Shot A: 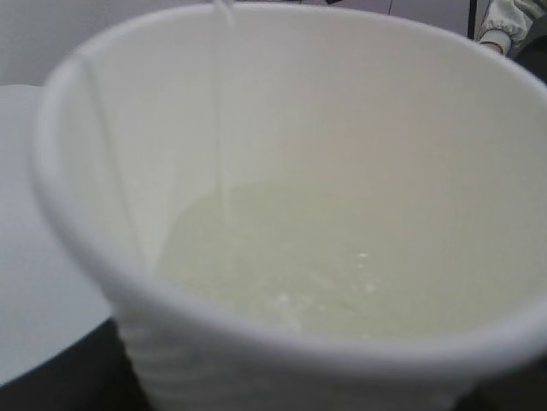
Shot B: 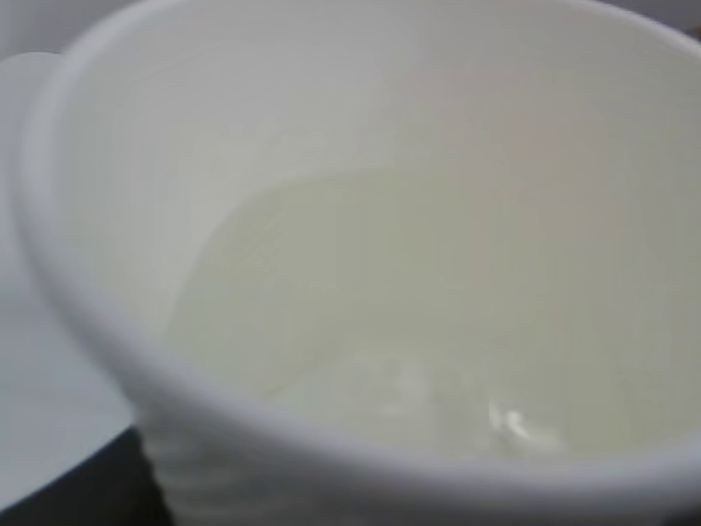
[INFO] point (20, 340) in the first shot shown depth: 11.1 in
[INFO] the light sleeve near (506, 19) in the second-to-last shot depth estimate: 38.5 in
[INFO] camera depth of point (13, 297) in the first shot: 12.2 in
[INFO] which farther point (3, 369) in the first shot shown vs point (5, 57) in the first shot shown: point (5, 57) in the first shot shown
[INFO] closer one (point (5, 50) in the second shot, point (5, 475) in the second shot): point (5, 475) in the second shot
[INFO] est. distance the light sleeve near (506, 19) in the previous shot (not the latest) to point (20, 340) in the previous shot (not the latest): 43.6 in
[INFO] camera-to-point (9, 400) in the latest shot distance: 11.9 in
